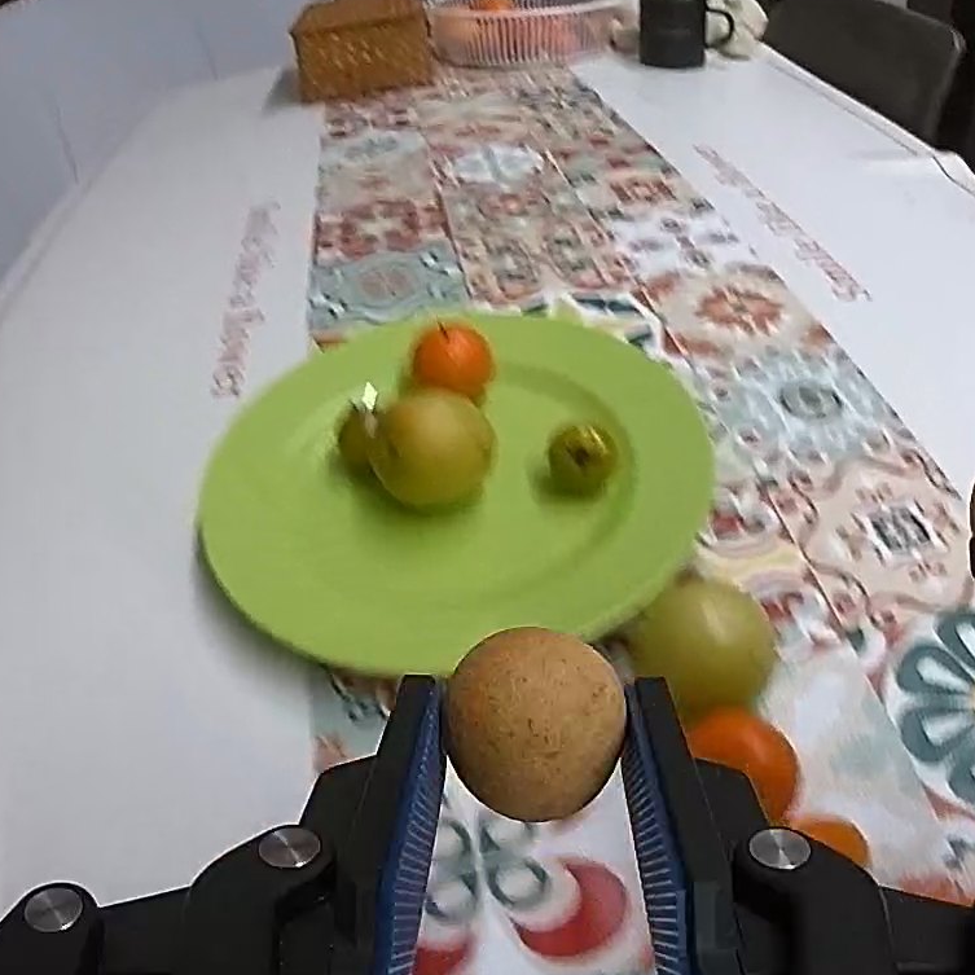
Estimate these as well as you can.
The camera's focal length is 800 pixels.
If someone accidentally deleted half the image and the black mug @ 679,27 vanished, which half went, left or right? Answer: right
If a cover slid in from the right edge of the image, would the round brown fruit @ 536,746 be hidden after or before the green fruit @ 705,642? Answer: after
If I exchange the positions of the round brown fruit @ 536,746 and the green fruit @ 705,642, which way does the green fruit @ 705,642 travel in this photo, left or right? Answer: left
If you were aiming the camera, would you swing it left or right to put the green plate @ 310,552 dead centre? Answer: left
